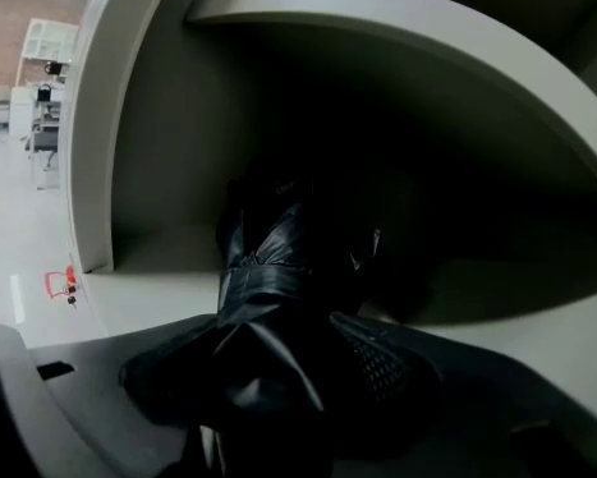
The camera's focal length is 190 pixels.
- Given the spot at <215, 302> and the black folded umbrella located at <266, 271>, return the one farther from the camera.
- the spot at <215, 302>
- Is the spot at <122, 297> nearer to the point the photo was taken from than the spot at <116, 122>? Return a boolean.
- false
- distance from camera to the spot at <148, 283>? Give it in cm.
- 12.7 centimeters
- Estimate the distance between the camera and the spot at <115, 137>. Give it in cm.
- 7.3 centimeters
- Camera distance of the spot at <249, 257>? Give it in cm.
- 9.7 centimeters
